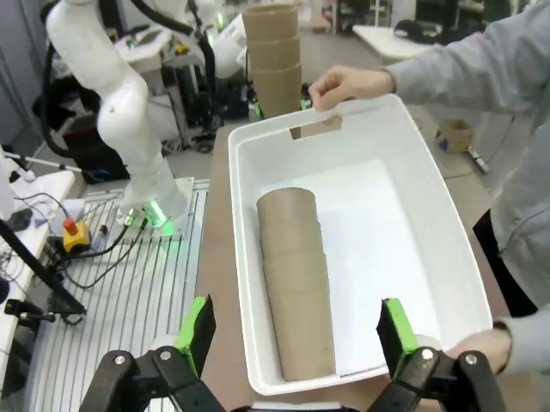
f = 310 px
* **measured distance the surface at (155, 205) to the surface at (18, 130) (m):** 3.082
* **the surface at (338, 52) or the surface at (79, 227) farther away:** surface at (338, 52)
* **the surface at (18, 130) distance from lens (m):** 2.476
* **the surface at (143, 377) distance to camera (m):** 0.085
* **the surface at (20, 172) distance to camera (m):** 0.869
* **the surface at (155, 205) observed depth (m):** 0.820
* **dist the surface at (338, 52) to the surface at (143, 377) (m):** 4.217
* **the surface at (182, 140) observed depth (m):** 2.388
